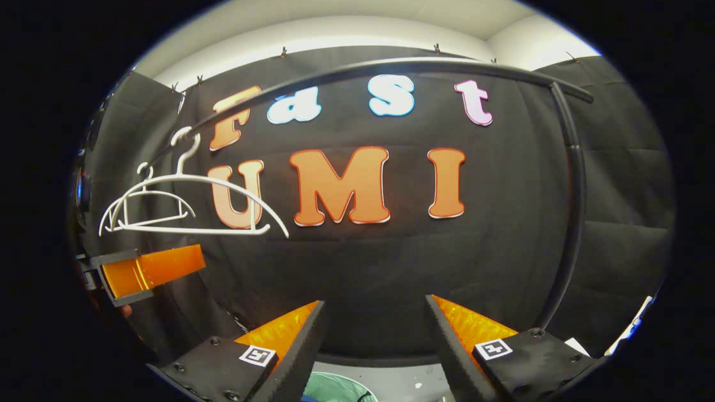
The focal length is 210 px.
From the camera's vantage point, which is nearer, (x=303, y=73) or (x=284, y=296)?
(x=303, y=73)

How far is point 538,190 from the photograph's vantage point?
72.6 centimetres

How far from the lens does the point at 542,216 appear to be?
2.369 ft

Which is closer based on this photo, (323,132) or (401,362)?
(323,132)

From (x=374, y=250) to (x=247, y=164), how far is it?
25.72 inches

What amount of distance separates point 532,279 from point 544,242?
24.4 centimetres

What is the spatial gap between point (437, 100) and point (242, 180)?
900mm

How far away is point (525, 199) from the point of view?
73.6cm

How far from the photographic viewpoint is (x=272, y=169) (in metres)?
0.750

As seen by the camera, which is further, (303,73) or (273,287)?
(273,287)

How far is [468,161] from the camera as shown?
74.2 centimetres

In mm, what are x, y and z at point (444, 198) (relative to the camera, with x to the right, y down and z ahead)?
(335, -15, 745)

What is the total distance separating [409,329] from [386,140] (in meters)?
1.002

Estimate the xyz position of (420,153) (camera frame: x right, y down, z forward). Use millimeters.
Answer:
(236, -208, 742)

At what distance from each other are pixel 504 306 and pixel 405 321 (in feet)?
1.832

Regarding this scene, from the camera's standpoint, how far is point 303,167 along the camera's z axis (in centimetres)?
74.5

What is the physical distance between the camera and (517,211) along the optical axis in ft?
2.425

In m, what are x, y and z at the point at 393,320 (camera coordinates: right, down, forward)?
(0.168, 0.645, 0.817)

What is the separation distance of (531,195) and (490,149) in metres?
0.343

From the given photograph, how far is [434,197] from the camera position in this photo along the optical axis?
74.7cm

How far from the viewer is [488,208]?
2.441 feet
